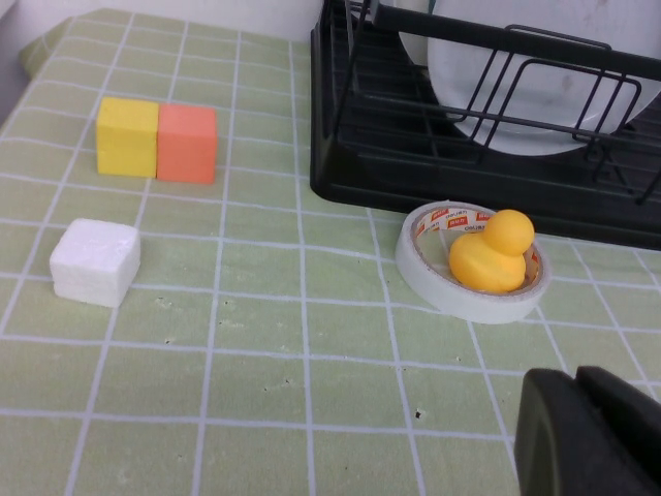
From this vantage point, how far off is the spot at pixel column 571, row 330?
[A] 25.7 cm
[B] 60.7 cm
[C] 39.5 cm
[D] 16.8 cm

C

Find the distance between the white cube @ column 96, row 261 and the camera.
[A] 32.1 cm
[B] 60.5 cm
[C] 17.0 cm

A

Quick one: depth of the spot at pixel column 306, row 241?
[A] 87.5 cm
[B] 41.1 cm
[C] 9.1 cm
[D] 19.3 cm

B

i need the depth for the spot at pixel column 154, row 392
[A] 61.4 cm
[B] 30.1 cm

B

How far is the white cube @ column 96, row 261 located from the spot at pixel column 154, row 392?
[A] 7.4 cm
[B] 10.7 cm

A

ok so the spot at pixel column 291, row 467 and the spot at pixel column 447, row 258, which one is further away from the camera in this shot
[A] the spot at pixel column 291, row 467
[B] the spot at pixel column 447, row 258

B

